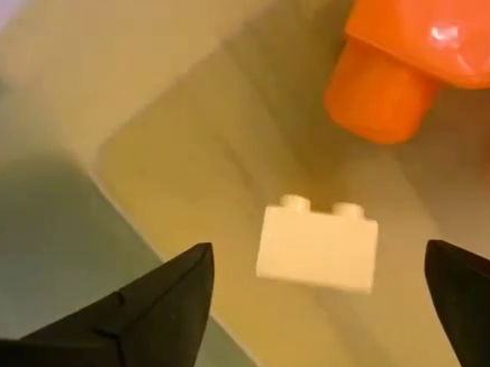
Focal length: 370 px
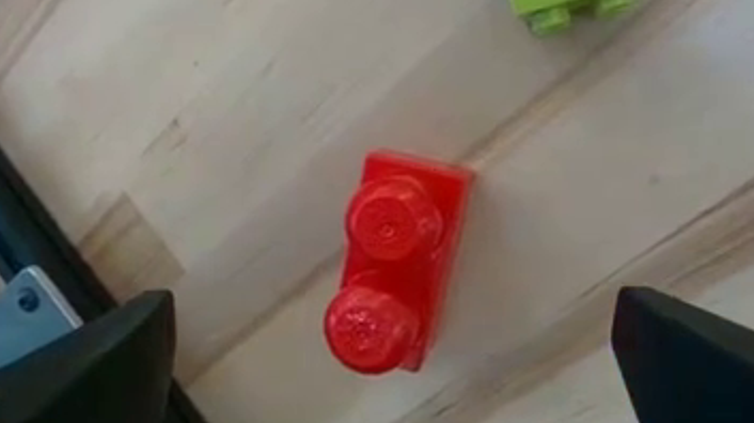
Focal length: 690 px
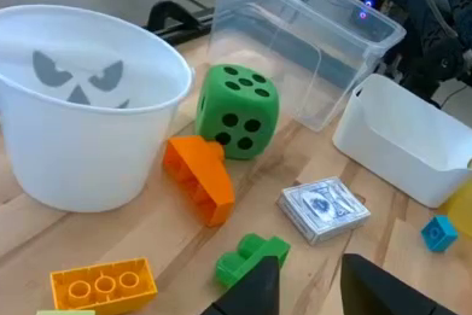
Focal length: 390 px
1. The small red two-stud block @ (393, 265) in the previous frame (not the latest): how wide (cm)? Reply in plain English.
Something like 3.2 cm.
